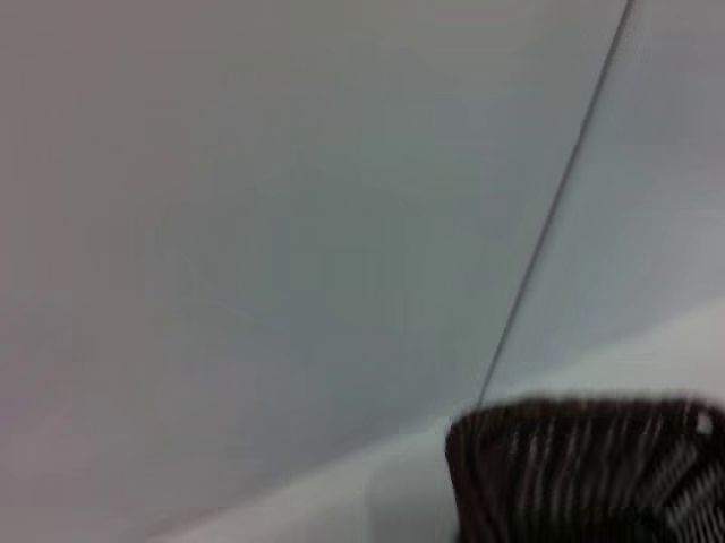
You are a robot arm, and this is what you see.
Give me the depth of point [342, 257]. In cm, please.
35 centimeters
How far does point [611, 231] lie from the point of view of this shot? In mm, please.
491 millimeters
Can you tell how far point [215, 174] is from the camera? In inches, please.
11 inches
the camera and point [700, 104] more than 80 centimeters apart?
no
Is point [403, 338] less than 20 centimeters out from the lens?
no
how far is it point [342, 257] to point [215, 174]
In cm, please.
9 centimeters
